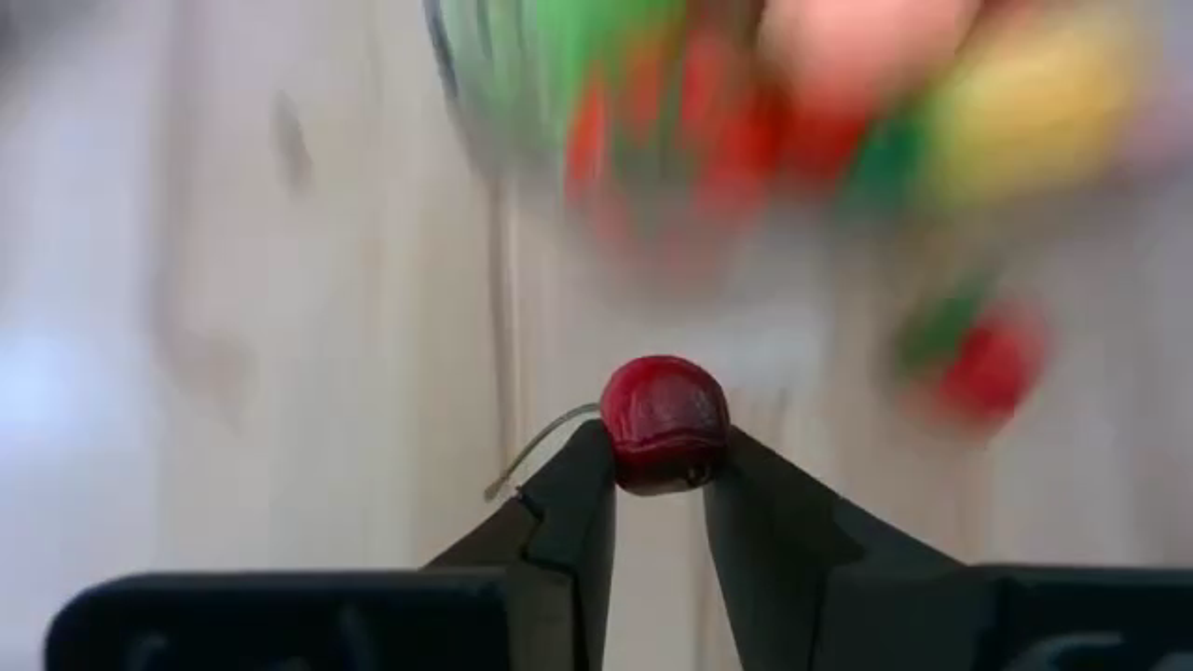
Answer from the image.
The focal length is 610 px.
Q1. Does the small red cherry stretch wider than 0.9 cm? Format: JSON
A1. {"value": true}

